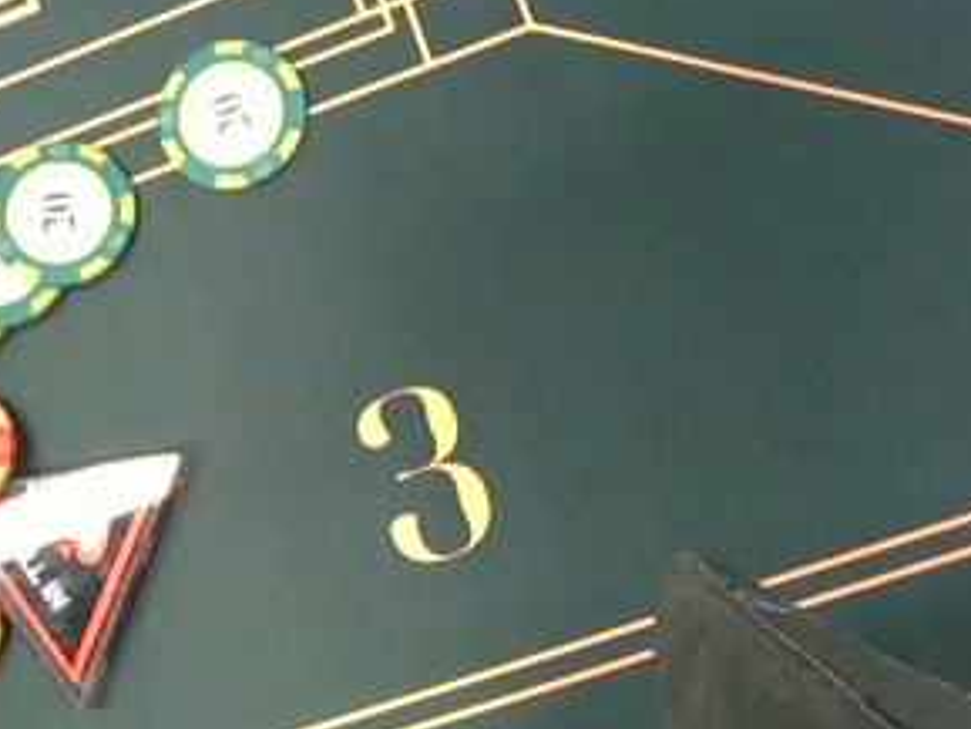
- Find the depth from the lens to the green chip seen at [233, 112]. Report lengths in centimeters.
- 34.7 centimeters
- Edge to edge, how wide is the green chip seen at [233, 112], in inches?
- 1.6 inches
